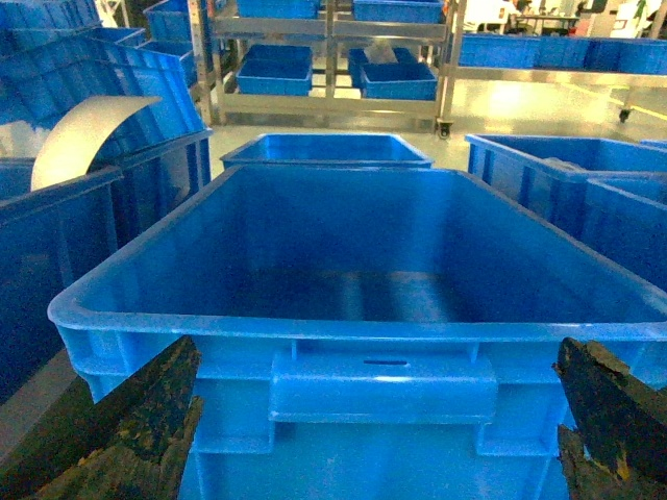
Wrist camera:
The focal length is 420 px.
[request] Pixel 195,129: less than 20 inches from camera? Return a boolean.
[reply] false
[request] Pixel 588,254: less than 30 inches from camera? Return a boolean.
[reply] true
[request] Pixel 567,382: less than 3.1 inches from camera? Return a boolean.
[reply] false
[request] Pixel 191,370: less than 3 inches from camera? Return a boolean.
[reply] false
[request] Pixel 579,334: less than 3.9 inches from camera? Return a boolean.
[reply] false
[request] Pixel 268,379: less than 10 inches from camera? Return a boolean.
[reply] true
